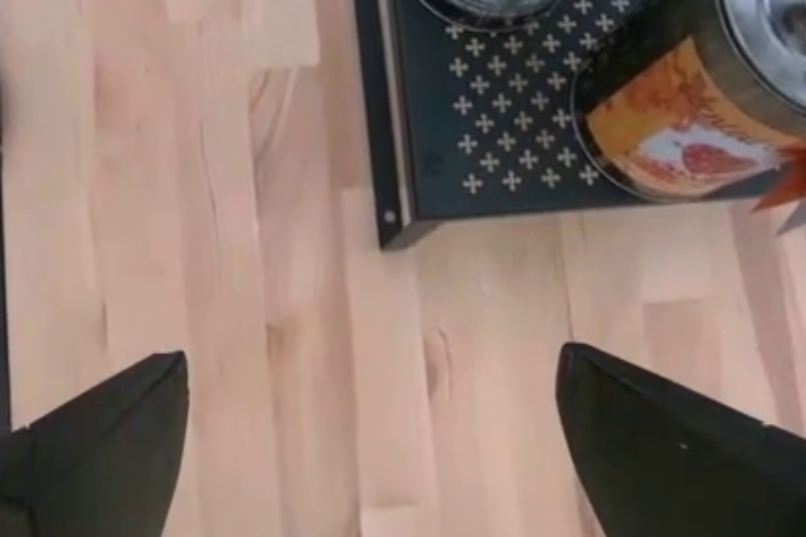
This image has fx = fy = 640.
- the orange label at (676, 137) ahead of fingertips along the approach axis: 114mm
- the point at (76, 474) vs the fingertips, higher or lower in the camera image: lower
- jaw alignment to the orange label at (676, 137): 106mm to the right, 21mm up
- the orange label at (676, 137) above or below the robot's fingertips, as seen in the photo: above
